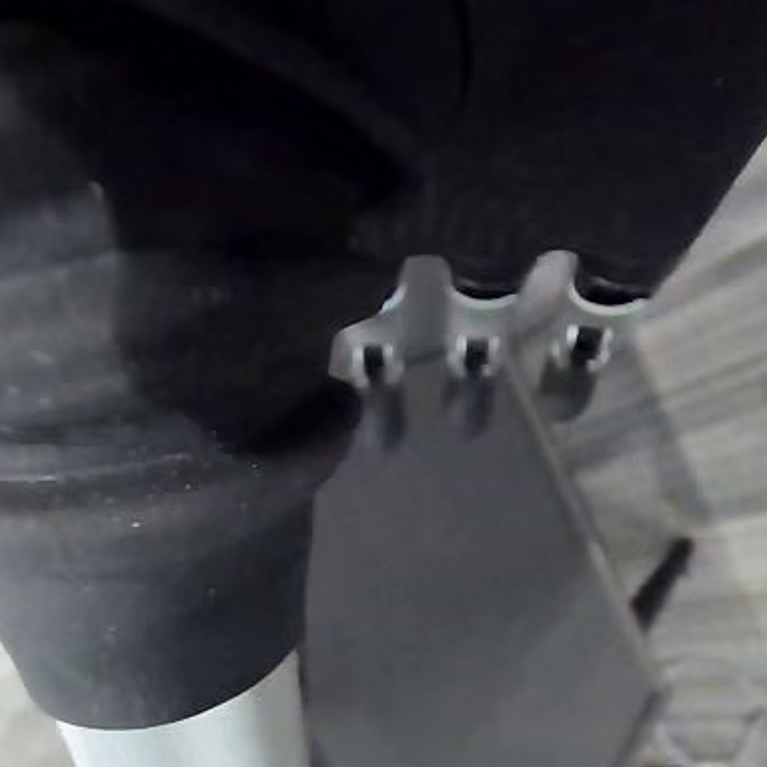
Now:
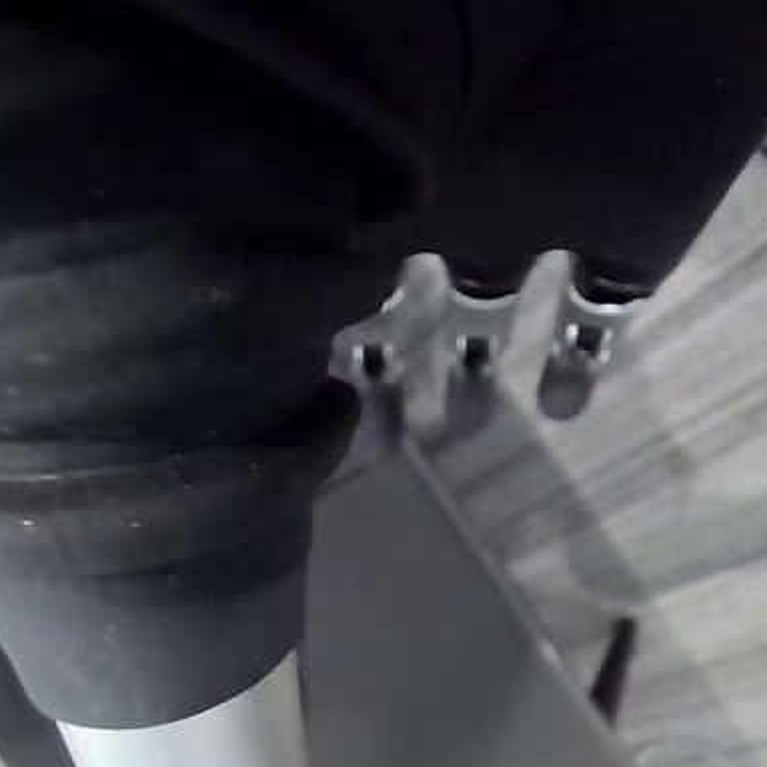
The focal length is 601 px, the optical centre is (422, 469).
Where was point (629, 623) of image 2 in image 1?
[687, 545]
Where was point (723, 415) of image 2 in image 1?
out of view
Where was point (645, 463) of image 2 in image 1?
[738, 383]
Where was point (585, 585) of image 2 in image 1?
[651, 500]
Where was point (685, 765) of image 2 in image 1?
[712, 684]
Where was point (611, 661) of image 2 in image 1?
[660, 577]
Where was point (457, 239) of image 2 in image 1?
on the gripper
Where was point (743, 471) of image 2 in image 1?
out of view
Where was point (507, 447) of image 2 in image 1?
hidden
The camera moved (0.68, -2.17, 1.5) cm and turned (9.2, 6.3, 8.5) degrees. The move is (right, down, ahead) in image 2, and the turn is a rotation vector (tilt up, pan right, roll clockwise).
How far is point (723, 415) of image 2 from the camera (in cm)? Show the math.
Match in image 1: out of view, so can't triangulate
Depth by eye ≈ 59.5 cm
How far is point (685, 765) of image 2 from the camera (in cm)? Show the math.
Match in image 1: (712, 684)
Lens distortion: small
Without the rotation = (712, 684) rotated by (-9.2, -6.3, -8.5) degrees = (686, 743)
Shift in y = 743 - 765 = -22 px
Pixels from centre = 743 - 469 = 274 px
Depth = (focal length × move down - pixels from centre × move ahead) / shift = (601 × (-2.17) - 274 × 1.5) / (-22) = (-1304.17 - 411) / (-22) = -1715.17 / (-22) = 78.0 cm
